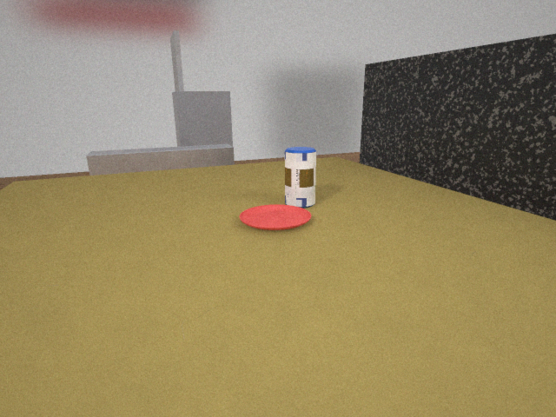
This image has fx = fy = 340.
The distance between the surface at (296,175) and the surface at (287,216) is 9.2 centimetres.
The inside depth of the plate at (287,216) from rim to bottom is 0.9 centimetres.
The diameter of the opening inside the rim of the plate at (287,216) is 13.2 centimetres.
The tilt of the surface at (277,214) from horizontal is 1 deg.
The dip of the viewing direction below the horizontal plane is 18 deg.
